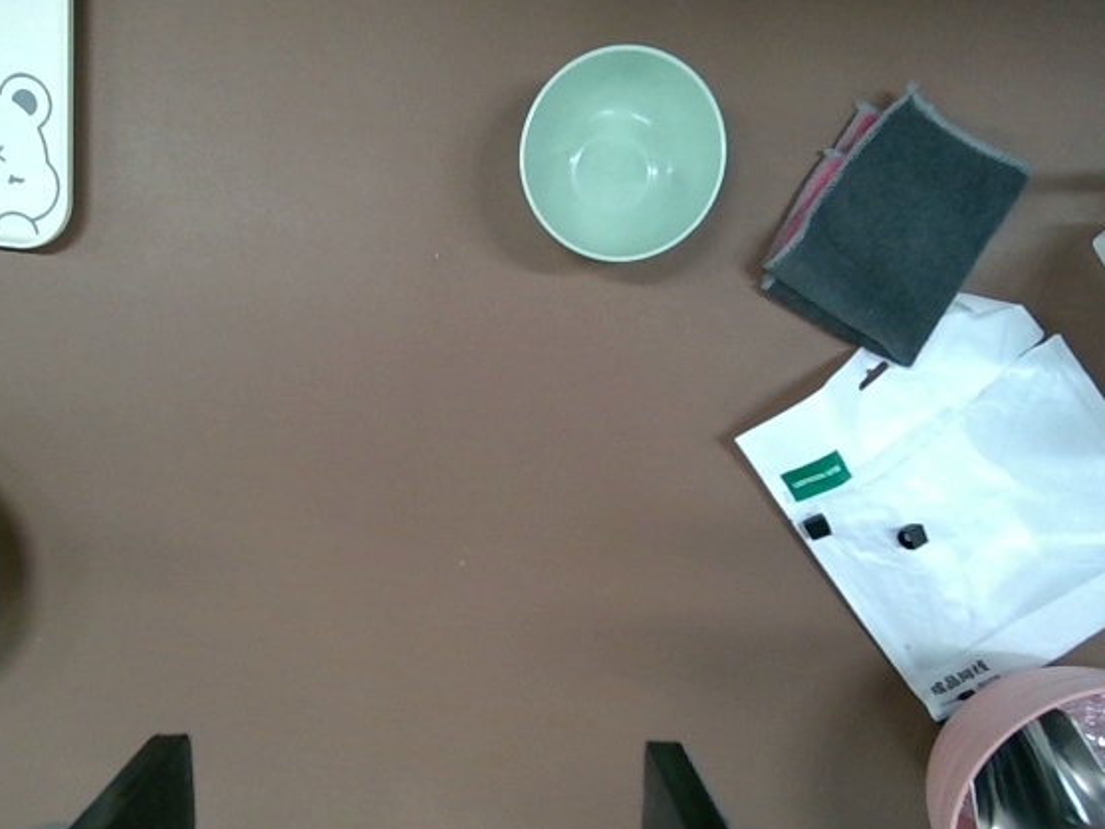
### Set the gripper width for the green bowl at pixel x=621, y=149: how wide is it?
Around 4.8 inches.

